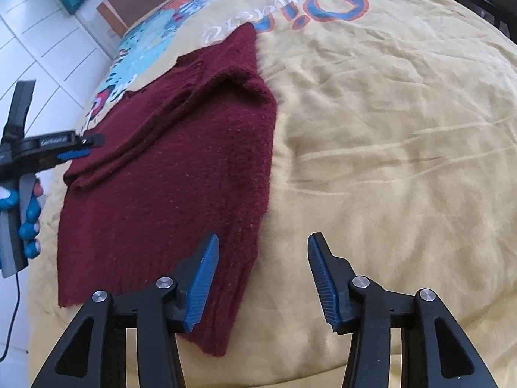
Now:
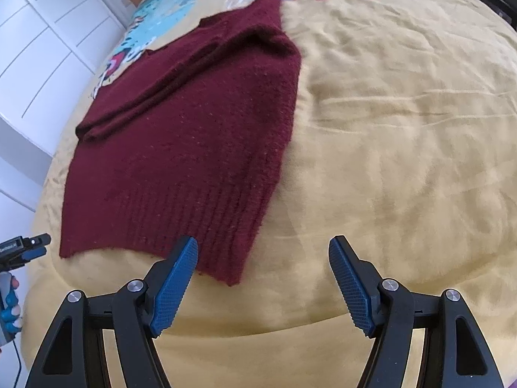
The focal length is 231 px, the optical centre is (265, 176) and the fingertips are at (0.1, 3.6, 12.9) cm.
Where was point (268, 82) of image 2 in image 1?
[241, 140]
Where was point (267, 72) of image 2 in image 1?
[240, 128]
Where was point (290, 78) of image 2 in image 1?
[263, 135]
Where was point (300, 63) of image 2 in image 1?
[275, 113]
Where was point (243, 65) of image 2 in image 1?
[217, 117]
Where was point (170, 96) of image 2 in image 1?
[148, 149]
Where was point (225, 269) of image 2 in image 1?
[210, 343]
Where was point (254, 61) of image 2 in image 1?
[228, 111]
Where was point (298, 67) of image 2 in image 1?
[274, 118]
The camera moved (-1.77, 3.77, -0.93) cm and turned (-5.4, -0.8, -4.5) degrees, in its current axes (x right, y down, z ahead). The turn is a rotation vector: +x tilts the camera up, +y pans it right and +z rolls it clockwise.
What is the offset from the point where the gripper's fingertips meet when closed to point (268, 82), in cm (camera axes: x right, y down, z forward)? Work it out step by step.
Same point in image 1: (241, 140)
Lens distortion: too large to triangulate
Depth ≈ 21.0 cm
Right of the camera ≈ 0.3 cm
Down from the camera ≈ -9.1 cm
Offset = (right, down, depth) - fingertips = (0.3, -9.1, 21.0) - (0.1, 3.6, 12.9) = (0.2, -12.7, 8.1) cm
Would closing now pinch that exact spot? no
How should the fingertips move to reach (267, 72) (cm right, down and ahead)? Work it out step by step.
Same point in image 1: (240, 128)
Lens distortion: too large to triangulate
Depth ≈ 21.8 cm
Right of the camera ≈ 0.2 cm
Down from the camera ≈ -10.6 cm
Offset = (right, down, depth) - fingertips = (0.2, -10.6, 21.8) - (0.1, 3.6, 12.9) = (0.1, -14.2, 8.9) cm
Would closing now pinch that exact spot? no
